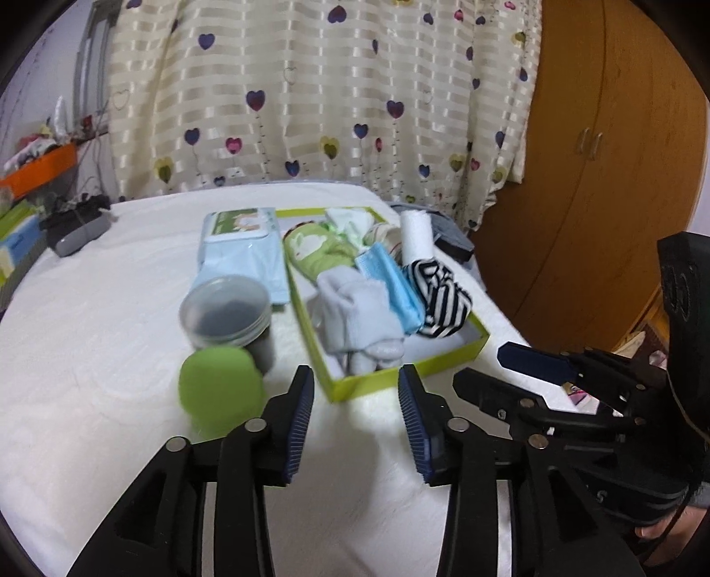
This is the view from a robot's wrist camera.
Check whether the distance from the camera to the blue cloth at (394,279) exceeds 42 cm. True or false? false
closer to camera: the green garment at (319,253) or the green soft ball at (219,390)? the green soft ball
How far away does the white roll at (415,235) sit from the point where this was shot? In centimeters, please. ~26 cm
is the lime-green box at (461,352) more distant from the lens than pixel (147,253)
True or false? false
Tell me how far into the scene the wipes pack at (242,244) sits, measured from the camera. In centimeters, please. ~23 cm
Which is further into the scene, the black-and-white striped garment at (443,293) or pixel (254,326)? the black-and-white striped garment at (443,293)
